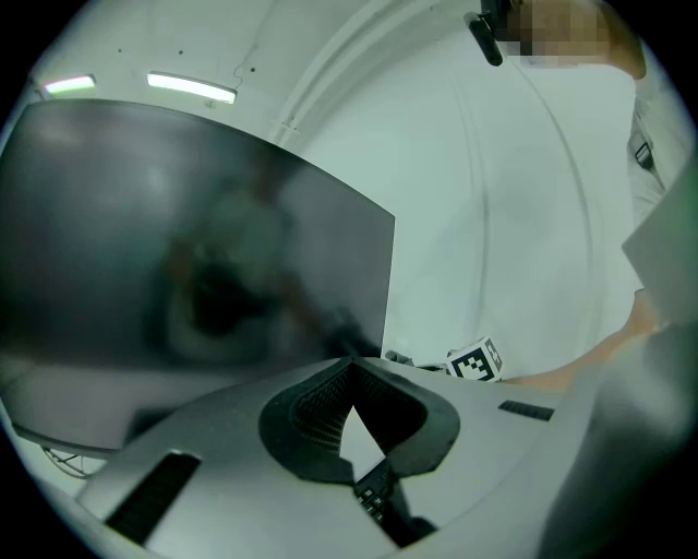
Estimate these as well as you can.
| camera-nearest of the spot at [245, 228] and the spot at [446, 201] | The spot at [245, 228]. |
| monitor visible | Yes. |
